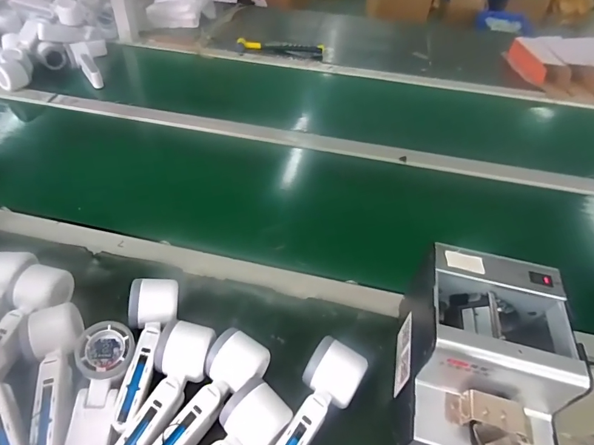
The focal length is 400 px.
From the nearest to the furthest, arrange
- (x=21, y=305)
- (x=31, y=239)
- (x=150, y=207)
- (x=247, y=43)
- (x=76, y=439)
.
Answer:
(x=76, y=439), (x=21, y=305), (x=31, y=239), (x=247, y=43), (x=150, y=207)

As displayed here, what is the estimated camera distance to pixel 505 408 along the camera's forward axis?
366mm

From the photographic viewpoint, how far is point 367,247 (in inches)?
36.79

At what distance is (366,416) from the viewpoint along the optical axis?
0.447 metres

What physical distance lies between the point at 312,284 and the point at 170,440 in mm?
261

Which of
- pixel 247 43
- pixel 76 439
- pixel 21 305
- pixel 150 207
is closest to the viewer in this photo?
pixel 76 439

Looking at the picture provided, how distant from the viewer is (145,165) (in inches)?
54.00

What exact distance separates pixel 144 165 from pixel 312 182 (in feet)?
2.300

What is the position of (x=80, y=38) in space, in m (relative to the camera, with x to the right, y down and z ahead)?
(-0.573, -0.487, 0.982)

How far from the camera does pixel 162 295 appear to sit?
1.526 ft

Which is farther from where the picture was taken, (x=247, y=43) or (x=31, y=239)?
(x=247, y=43)

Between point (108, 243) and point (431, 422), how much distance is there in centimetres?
46.8

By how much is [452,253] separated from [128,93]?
1057 millimetres

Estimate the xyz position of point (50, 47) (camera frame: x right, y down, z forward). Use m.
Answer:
(-0.605, -0.429, 0.907)

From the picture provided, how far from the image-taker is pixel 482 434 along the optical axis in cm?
36.3

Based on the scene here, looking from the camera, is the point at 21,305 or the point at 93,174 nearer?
the point at 21,305

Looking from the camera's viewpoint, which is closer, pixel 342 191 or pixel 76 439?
pixel 76 439

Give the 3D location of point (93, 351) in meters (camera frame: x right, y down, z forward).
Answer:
(-0.217, 0.136, 0.416)

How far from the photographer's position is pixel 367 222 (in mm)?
922

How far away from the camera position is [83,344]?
0.413 metres

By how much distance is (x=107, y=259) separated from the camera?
54.8 centimetres

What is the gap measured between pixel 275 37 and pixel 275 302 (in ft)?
3.979

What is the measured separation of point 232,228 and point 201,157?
310mm
